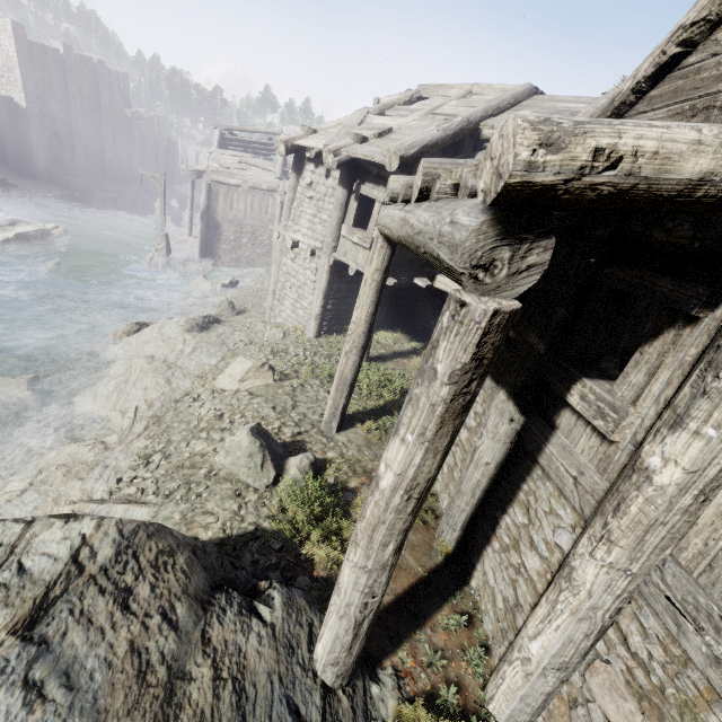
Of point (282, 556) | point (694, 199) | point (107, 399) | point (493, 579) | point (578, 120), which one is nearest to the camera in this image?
point (578, 120)

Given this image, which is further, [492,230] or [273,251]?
[273,251]

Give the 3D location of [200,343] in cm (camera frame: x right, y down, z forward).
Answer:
(-525, -57, 1179)

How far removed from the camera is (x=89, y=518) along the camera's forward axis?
336 centimetres

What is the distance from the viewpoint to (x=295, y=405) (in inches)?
337

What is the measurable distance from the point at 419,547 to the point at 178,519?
12.3 ft

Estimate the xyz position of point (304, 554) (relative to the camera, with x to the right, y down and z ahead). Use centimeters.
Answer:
(-82, 277, 518)

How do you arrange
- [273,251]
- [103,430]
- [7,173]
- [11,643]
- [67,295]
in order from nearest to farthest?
[11,643], [103,430], [67,295], [273,251], [7,173]

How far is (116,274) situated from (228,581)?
22.7m

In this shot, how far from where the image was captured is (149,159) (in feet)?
170

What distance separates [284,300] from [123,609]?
1165cm

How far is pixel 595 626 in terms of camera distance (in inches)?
121

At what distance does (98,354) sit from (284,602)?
11.8 metres

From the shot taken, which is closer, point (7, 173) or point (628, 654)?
point (628, 654)

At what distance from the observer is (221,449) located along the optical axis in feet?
22.9

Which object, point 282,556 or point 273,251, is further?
point 273,251

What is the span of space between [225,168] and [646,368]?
1102 inches

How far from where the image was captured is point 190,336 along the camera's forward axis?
11961 mm

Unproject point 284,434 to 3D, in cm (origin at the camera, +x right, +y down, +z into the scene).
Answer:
(-158, 153, 750)

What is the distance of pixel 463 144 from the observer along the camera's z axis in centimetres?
1305

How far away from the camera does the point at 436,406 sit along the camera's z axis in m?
2.32

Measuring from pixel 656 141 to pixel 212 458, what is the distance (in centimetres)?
716

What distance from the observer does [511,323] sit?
2145 mm
